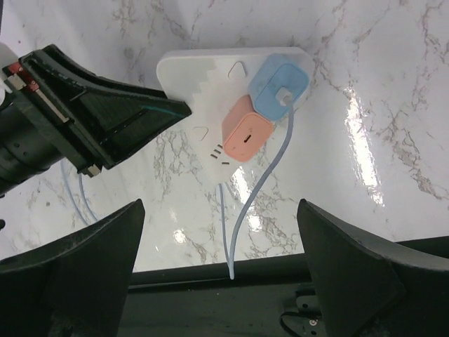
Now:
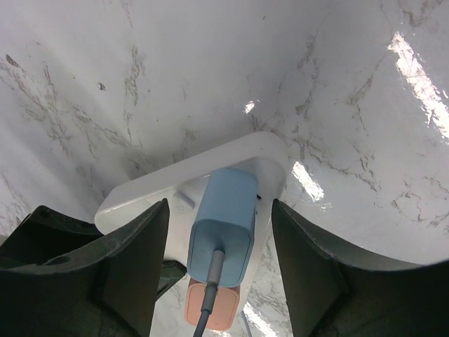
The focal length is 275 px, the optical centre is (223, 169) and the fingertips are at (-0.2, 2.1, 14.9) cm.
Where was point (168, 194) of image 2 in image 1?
[232, 61]
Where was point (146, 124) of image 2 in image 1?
[210, 25]
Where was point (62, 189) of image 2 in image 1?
[96, 65]
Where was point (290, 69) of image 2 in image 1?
[328, 11]
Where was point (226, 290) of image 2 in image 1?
[266, 122]
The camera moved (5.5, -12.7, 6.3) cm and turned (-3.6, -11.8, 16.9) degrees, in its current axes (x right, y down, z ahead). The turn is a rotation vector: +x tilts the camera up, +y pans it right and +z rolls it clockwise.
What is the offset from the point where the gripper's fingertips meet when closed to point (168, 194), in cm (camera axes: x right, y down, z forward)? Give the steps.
In image 1: (232, 61)
Lens distortion: small
Corrected for the turn = (232, 61) rotated by (3.6, 11.8, -16.9) degrees = (254, 32)
Shift in y = 32 - 194 = -162 px
Pixels from centre = 32 - 169 = -137 px
Depth = (focal length * move down - pixels from centre * move ahead) / shift = (275 * (-12.7) - (-137) * 6.3) / (-162) = (-3492.5 - (-863.1)) / (-162) = -2629.4 / (-162) = 16.2 cm
Right of the camera = (x - centre x) * depth / focal length = (168 - 223) * 16.2 / 275 = -3.2 cm
Down from the camera = (y - centre y) * depth / focal length = (194 - 169) * 16.2 / 275 = 1.5 cm
Offset = (right, down, depth) - fingertips = (-3.2, 1.5, 16.2) - (-0.2, 2.1, 14.9) = (-3.0, -0.6, 1.3) cm
Between the fingers? maybe
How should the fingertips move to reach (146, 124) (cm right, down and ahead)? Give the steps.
In image 1: (210, 25)
Lens distortion: small
Corrected for the turn = (210, 25) rotated by (3.6, 11.8, -16.9) degrees = (221, 5)
Shift in y = 5 - 124 = -119 px
Pixels from centre = 5 - 169 = -164 px
Depth = (focal length * move down - pixels from centre * move ahead) / shift = (275 * (-12.7) - (-164) * 6.3) / (-119) = (-3492.5 - (-1033.2)) / (-119) = -2459.3 / (-119) = 20.7 cm
Right of the camera = (x - centre x) * depth / focal length = (146 - 223) * 20.7 / 275 = -5.8 cm
Down from the camera = (y - centre y) * depth / focal length = (124 - 169) * 20.7 / 275 = -3.4 cm
Offset = (right, down, depth) - fingertips = (-5.8, -3.4, 20.7) - (-0.2, 2.1, 14.9) = (-5.6, -5.5, 5.8) cm
Between the fingers? no
